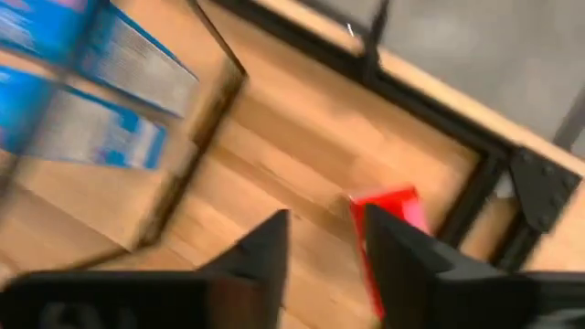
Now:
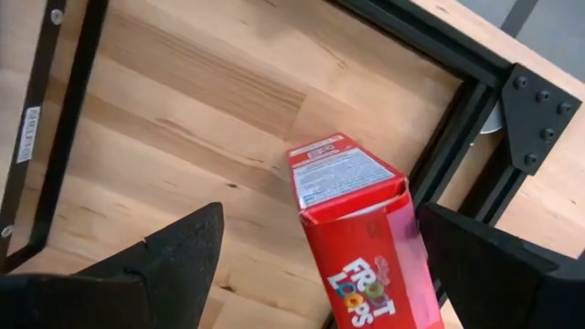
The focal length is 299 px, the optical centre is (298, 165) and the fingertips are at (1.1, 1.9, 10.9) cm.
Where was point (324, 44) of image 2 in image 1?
[376, 124]
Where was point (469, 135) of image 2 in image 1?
[487, 197]
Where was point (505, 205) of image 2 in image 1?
[526, 258]
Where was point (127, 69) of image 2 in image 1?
[243, 128]
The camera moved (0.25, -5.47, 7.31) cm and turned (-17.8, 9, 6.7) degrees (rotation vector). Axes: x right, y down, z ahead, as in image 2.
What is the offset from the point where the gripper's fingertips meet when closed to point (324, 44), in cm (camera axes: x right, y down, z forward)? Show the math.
Match in image 1: (376, 124)
Lens distortion: small
Without the rotation = (376, 124) rotated by (17.8, -9, -6.7) degrees = (321, 17)
Parallax in y = 17 - 44 = -27 px
Pixels from centre = 17 - 165 = -148 px
Depth = (focal length × move down - pixels from centre × move ahead) / parallax = (299 × (-5.47) - (-148) × 7.31) / (-27) = (-1635.53 - (-1081.88)) / (-27) = -553.65 / (-27) = 20.5 cm
Right of the camera = (x - centre x) × depth / focal length = (324 - 298) × 20.5 / 299 = 1.8 cm
Down from the camera = (y - centre y) × depth / focal length = (44 - 165) × 20.5 / 299 = -8.3 cm
Offset = (right, down, depth) - fingertips = (1.8, -8.3, 20.5) - (1.1, 1.9, 10.9) = (0.7, -10.2, 9.6) cm
Would closing now pinch that exact spot? no
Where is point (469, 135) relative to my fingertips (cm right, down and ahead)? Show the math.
Match in image 1: (487, 197)
Lens distortion: small
Without the rotation = (487, 197) rotated by (17.8, -9, -6.7) degrees = (427, 86)
Parallax in y = 86 - 135 = -49 px
Pixels from centre = 86 - 165 = -79 px
Depth = (focal length × move down - pixels from centre × move ahead) / parallax = (299 × (-5.47) - (-79) × 7.31) / (-49) = (-1635.53 - (-577.49)) / (-49) = -1058.04 / (-49) = 21.6 cm
Right of the camera ≈ 12.5 cm
Down from the camera ≈ -2.2 cm
Offset = (right, down, depth) - fingertips = (12.5, -2.2, 21.6) - (1.1, 1.9, 10.9) = (11.4, -4.1, 10.7) cm
Would closing now pinch that exact spot? no
